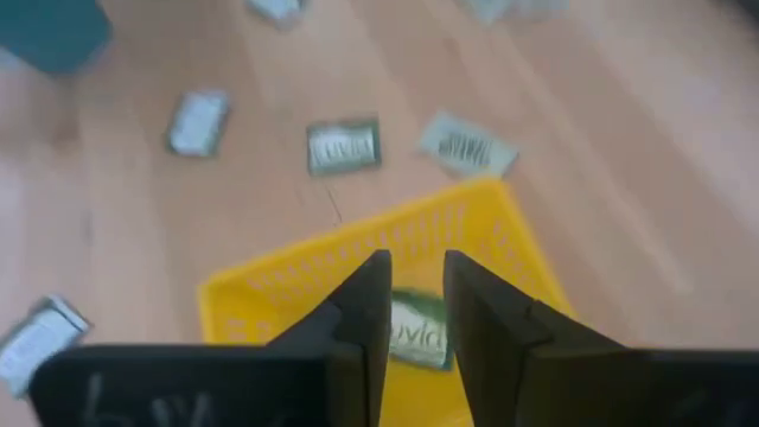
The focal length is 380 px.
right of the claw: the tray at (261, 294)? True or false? False.
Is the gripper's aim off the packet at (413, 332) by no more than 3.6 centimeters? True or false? False.
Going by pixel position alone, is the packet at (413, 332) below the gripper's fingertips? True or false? True.
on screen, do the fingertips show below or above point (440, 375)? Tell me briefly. In the frame, the fingertips are above point (440, 375).
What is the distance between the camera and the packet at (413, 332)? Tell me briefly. The packet at (413, 332) sits about 20.0 centimeters away.
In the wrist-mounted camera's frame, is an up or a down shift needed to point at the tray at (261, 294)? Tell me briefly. Down, in the camera frame.
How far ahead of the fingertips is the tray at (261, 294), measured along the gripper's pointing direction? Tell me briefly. Approximately 7.5 centimeters.
